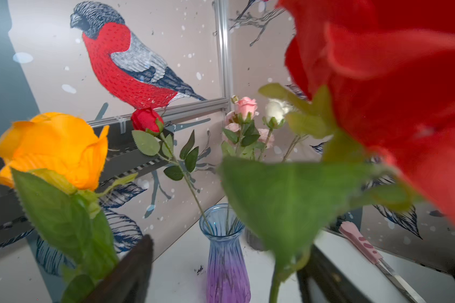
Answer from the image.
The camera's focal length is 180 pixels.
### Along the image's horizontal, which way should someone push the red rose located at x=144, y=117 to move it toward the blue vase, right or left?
Right.

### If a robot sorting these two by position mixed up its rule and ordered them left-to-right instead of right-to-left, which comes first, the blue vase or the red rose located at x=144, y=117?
The red rose.

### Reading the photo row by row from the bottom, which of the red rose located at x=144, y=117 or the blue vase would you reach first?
The blue vase.

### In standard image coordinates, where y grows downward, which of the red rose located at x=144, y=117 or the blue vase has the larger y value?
The blue vase.

